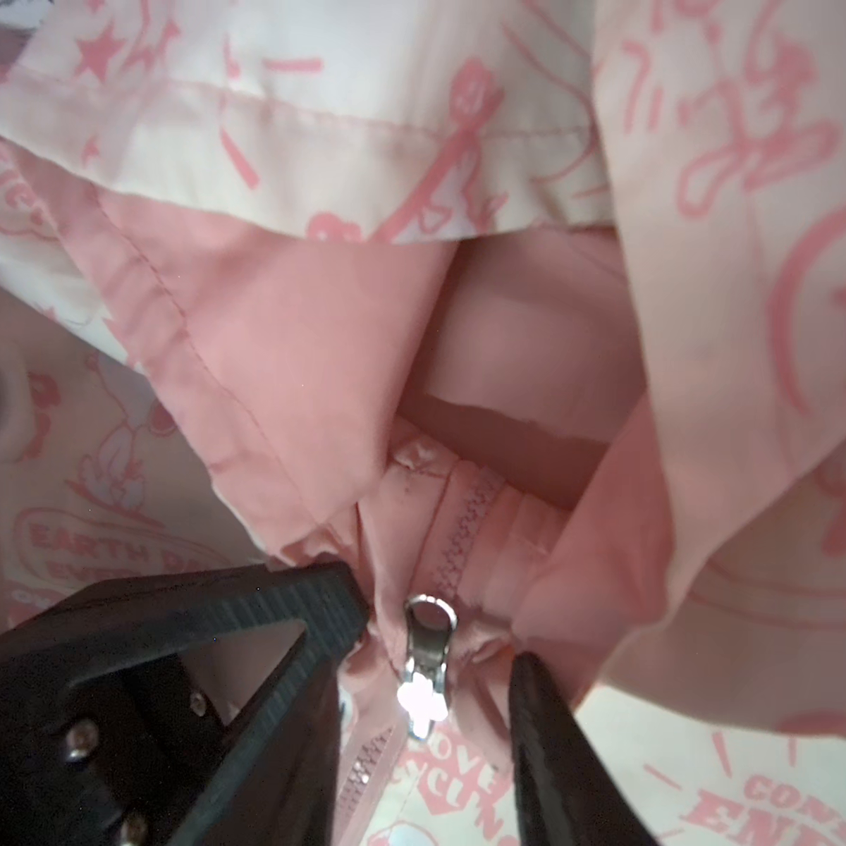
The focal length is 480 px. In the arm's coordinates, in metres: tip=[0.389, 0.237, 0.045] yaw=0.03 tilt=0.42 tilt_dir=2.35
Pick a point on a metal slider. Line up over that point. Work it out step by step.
Metal slider: at (430, 618)
Going straight down, the gripper lands at: (444, 650)
Error right in the image ≈ -0.004 m
Error up in the image ≈ 0.006 m
Image right, in the arm's axes = (cos(yaw), sin(yaw)) = (cos(0.03), sin(0.03)) = (1.000, 0.030)
Image up, in the arm's axes = (-sin(yaw), cos(yaw)) = (-0.030, 1.000)
Move = error right · image right + error up · image up = -0.004 · (1.000, 0.030) + 0.006 · (-0.030, 1.000) = (-0.004, 0.006) m
Target = tip + move = (0.389, 0.237) + (-0.004, 0.006) = (0.385, 0.243) m
Distance to move = √((-0.004)² + 0.006²) = 0.007 m
Lined up before moving (within 0.02 m)? 0.007 < 0.02, so yes
